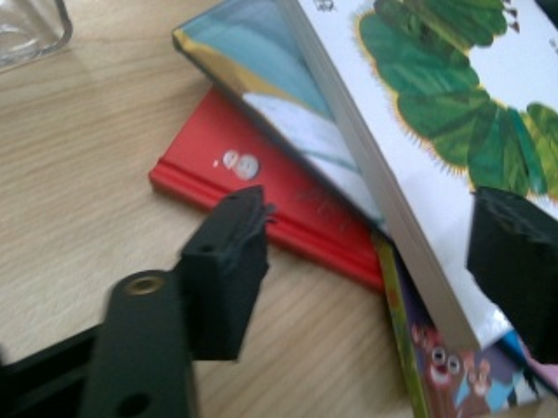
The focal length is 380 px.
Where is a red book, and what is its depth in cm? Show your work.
Position in the image: (222, 159)
Endpoints: (178, 133), (383, 284)
Apparent size = sqrt((383 - 178)^2 + (284 - 133)^2) = 255 px
Real size: about 9.3 cm
Depth = focal length * real size / apparent size = 380 * 9.3 / 255 = 13.9 cm
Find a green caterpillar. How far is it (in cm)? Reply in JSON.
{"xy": [527, 152], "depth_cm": 14.3}
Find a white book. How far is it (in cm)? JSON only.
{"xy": [468, 101], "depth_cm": 14.3}
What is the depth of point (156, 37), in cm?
16.1
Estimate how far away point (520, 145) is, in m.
0.143
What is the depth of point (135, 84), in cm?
15.0
